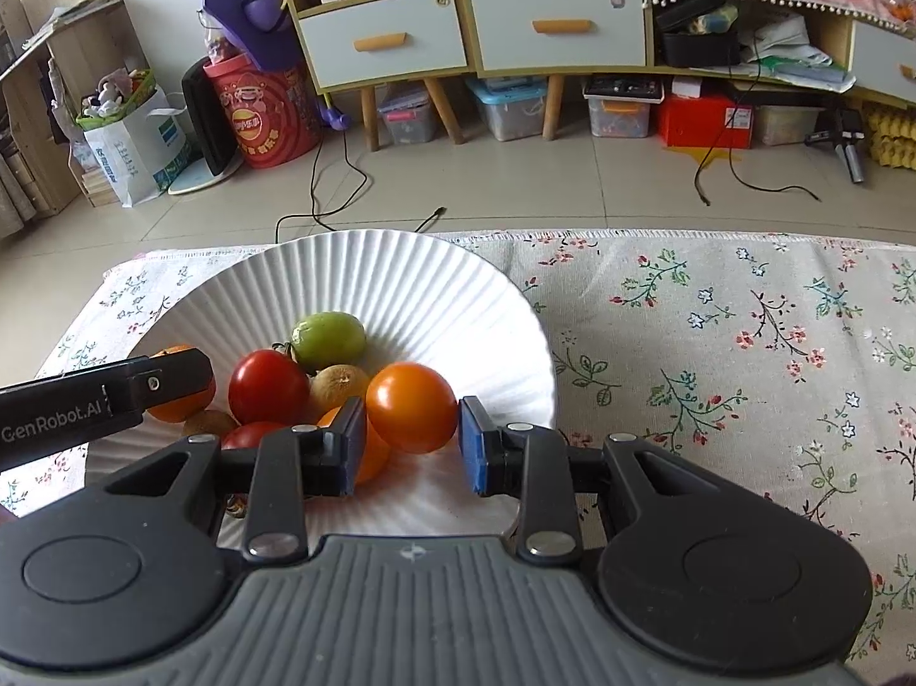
**Question:** Which side of the image should the floral cloth located at (763, 358) move toward to become horizontally centred?
**Answer:** Left

**Question:** Compared with the orange tomato located at (413, 409), is the green tomato located at (328, 338) farther from the camera or closer to it?
**Answer:** Farther

**Question:** Relative to the camera, is the orange tomato located at (413, 409) closer or farther than the white ribbed plate located at (430, 304)?
**Answer:** Closer

**Question:** Pretend the robot grabs the white ribbed plate located at (430, 304) and brings it to the floral cloth located at (763, 358). Does the gripper carry it left or right in the frame?
**Answer:** Right

**Question:** From the orange tomato located at (413, 409), in which camera directions and by how much does the floral cloth located at (763, 358) lie? Left/right, up/down, forward/back please. (Unit: millimetres)
**Answer:** Right 171 millimetres, up 2 millimetres and forward 49 millimetres

